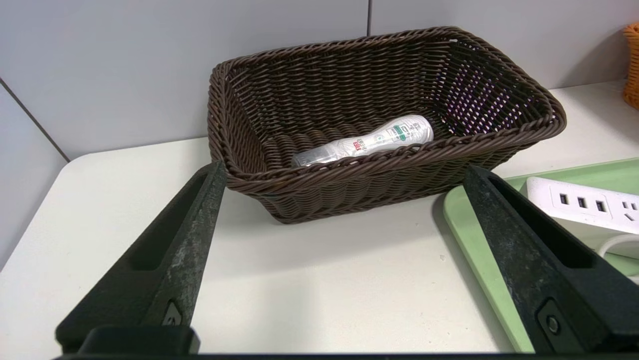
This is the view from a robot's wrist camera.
From the camera, how far is the white tube @ 367,141? Use a full sentence. The distance between the lens and the white tube @ 367,141 is 32.7 centimeters.
From the camera's point of view, which is nearer: the spot at 210,66 or the spot at 554,78? Use a full sentence. Between the spot at 210,66 and the spot at 554,78, the lens is nearest to the spot at 210,66.
i need the depth for the spot at 332,168
Use a full sentence. From where the picture was taken, the spot at 332,168 is about 23.9 centimeters away.
Tell me the distance between the camera and the spot at 141,52. Use a full sentence. In this image, the depth of the spot at 141,52 is roughly 34.4 centimeters.
Give me the difference in range between the spot at 155,170 and the spot at 216,242, the first being farther. Use a full sentence. With the spot at 216,242 set to zero depth, the spot at 155,170 sits at 7.7 centimeters.
Find the distance between the spot at 137,234 and the camera. Use a full sentence. The photo places the spot at 137,234 at a depth of 33.0 centimeters.
